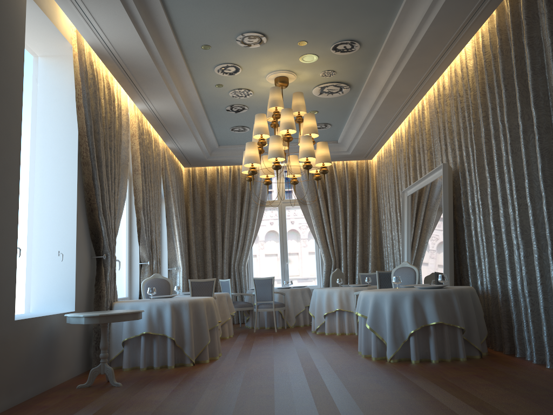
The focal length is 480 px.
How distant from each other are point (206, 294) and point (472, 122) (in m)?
4.97

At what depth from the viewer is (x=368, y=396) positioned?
162 inches

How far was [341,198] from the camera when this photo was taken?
12463 millimetres

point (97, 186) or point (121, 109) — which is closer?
point (97, 186)

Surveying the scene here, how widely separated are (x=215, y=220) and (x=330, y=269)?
10.5ft

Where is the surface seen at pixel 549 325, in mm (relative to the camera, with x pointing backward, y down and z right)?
(-4948, 1219, 2820)

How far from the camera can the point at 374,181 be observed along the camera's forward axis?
41.9 ft

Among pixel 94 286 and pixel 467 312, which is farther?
pixel 94 286

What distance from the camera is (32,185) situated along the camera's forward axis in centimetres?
601

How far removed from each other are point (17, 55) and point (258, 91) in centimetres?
437

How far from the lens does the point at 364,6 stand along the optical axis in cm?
592

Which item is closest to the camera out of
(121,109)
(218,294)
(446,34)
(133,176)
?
(446,34)

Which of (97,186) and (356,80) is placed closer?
(97,186)

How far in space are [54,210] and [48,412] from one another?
8.73 ft

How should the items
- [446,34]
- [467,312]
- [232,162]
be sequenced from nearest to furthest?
[467,312] → [446,34] → [232,162]

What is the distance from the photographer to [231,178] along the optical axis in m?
12.6

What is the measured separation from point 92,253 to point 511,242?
17.6 ft

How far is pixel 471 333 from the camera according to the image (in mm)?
5740

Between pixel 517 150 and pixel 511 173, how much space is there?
28cm

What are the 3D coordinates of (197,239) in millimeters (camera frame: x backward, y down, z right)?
(-12507, 825, -2066)

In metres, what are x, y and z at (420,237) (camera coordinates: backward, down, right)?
(-8.27, 0.52, 2.48)

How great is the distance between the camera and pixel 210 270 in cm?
1209

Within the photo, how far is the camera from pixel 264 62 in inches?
288
